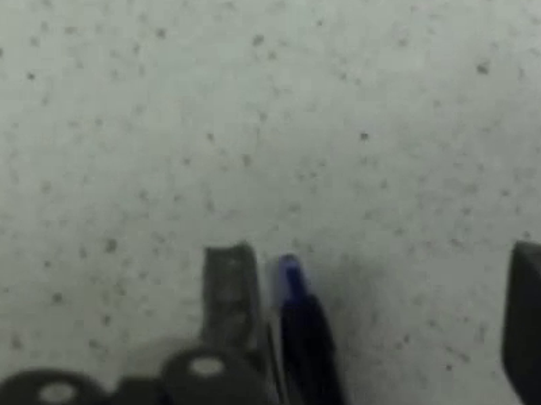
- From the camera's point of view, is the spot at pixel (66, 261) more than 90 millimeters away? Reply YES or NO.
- YES
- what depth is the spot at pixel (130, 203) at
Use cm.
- 21.4 centimeters
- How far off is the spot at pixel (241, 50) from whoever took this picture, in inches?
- 8.2 inches
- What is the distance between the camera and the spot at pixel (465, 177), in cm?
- 22.3 centimeters
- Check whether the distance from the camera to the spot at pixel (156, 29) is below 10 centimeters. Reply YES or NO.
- NO
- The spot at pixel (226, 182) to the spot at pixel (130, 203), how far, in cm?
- 2.1 centimeters
